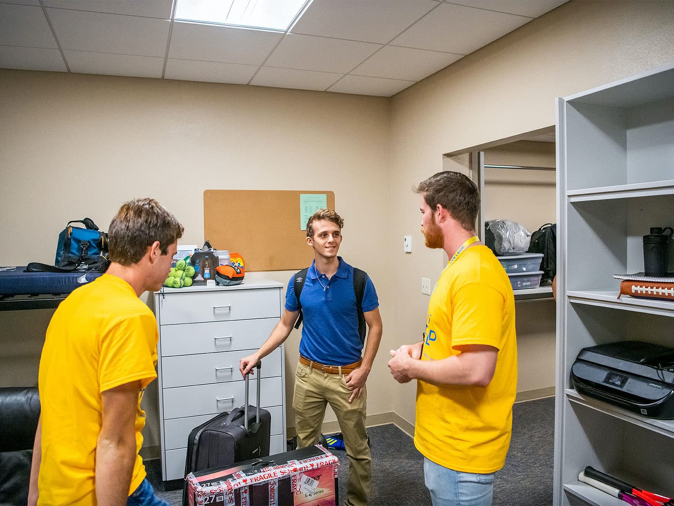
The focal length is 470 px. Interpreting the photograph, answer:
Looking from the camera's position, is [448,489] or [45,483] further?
[448,489]

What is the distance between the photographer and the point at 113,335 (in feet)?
3.52

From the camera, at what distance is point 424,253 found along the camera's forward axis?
3.24 metres

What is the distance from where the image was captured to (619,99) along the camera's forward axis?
175cm

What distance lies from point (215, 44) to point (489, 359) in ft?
6.94

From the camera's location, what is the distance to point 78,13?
2.08 meters

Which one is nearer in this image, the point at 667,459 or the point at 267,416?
the point at 667,459

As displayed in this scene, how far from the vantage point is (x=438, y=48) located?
2638 mm

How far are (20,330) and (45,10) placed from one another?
5.96 feet

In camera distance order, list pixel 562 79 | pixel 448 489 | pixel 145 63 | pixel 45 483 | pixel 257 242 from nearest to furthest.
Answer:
pixel 45 483, pixel 448 489, pixel 562 79, pixel 145 63, pixel 257 242

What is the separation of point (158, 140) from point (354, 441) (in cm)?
222

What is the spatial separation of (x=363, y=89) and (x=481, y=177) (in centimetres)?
107

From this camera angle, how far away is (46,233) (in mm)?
2855

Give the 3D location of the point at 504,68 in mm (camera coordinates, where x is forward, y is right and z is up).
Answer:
(2509, 880, 973)

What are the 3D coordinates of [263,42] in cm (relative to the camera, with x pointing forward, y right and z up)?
(248, -39, 111)

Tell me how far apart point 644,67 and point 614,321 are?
0.98m

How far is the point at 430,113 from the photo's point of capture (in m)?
3.17

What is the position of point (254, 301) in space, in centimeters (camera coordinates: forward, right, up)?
(279, -49, -29)

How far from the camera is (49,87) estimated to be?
2844 millimetres

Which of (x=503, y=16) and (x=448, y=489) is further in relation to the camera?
(x=503, y=16)

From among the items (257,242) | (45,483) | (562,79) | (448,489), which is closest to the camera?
(45,483)

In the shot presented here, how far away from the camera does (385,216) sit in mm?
3667

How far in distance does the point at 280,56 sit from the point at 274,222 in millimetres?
1116
